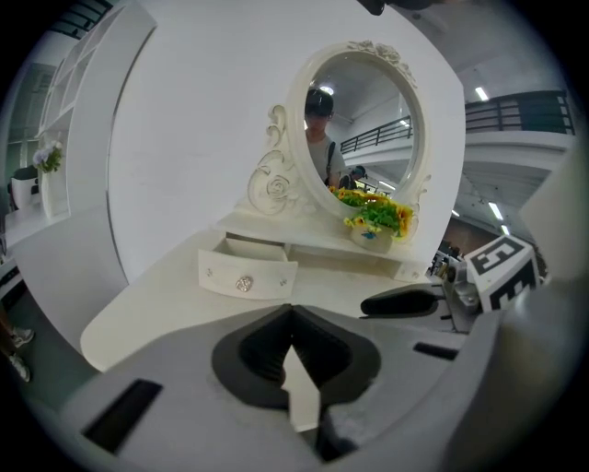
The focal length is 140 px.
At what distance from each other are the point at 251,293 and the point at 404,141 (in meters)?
4.919

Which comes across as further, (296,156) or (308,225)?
(308,225)

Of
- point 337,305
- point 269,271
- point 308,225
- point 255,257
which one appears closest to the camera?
point 269,271

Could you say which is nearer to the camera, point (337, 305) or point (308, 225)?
point (337, 305)

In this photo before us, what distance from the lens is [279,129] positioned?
12.32 inches

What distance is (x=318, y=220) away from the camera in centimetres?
42.7

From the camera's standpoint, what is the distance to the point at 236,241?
1.013 ft

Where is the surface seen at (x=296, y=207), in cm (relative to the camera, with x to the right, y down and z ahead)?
(1.1, -8.3, 40.6)

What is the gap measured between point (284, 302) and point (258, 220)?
22.5cm

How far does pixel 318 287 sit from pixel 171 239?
619 millimetres

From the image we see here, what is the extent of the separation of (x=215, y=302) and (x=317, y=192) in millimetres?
355

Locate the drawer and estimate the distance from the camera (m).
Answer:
[246,277], 0.209 m

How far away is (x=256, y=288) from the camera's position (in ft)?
0.722

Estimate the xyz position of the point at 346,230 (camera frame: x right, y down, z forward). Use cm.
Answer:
(17.0, -1.6, 42.7)

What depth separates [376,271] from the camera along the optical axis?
1.469 ft

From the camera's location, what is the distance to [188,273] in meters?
0.237

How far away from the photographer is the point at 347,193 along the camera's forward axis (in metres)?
0.377

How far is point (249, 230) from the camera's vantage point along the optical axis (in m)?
0.288
